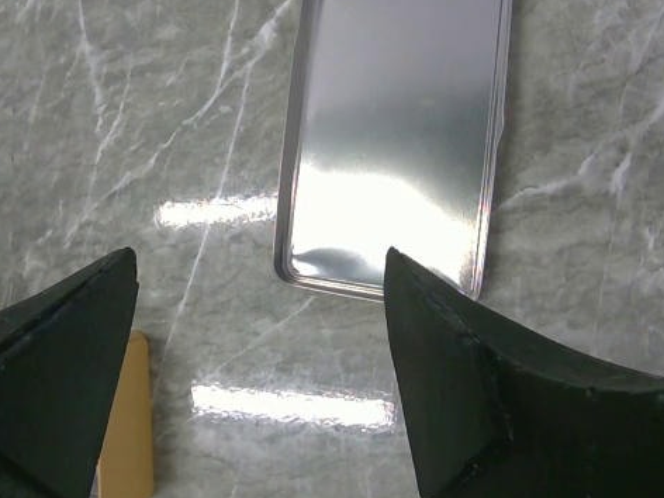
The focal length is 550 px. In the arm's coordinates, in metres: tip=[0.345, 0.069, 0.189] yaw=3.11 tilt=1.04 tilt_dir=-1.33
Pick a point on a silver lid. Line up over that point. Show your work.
Silver lid: pixel (400, 121)
Going straight down, the gripper lands at: (407, 258)
Offset right in the picture ≈ -0.001 m
Offset up in the picture ≈ 0.077 m
Picture right, in the arm's axes = (cos(yaw), sin(yaw)) = (cos(3.11), sin(3.11)) = (-1.000, 0.032)
Picture up, in the arm's axes = (-sin(yaw), cos(yaw)) = (-0.032, -1.000)
Move = offset right × picture right + offset up × picture up = -0.001 × (-1.000, 0.032) + 0.077 × (-0.032, -1.000) = (-0.001, -0.077) m
New position = tip + move = (0.345, 0.069) + (-0.001, -0.077) = (0.344, -0.008) m
Length of the move = √((-0.001)² + (-0.077)²) = 0.077 m
Lined up to begin with (within 0.02 m)? 0.077 ≥ 0.02, so no
